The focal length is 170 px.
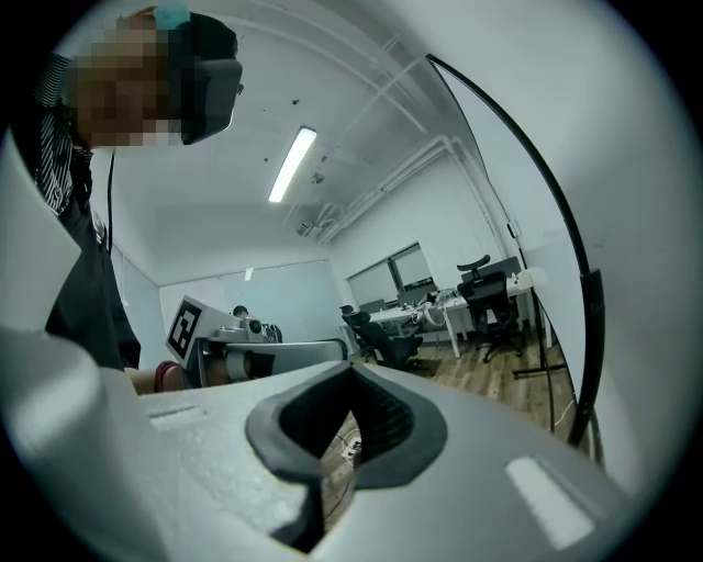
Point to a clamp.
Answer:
(592,302)

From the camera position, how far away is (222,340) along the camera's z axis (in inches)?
5.74

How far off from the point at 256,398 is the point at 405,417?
0.067m

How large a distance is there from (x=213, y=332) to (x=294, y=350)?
104 mm

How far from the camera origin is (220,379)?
0.130 m

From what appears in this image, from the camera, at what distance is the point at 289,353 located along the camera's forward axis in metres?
0.135

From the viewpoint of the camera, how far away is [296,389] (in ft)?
0.229

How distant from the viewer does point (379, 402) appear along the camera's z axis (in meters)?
0.077

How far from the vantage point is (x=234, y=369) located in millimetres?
132

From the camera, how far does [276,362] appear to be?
133mm

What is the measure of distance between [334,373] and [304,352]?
5.6 cm

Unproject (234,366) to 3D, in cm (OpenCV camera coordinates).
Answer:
(-11.6, 8.6, 13.3)

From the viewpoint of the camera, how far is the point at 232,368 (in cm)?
13.3

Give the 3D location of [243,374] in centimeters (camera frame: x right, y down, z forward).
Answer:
(-10.5, 9.2, 13.0)

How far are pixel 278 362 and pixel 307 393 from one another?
0.259 feet
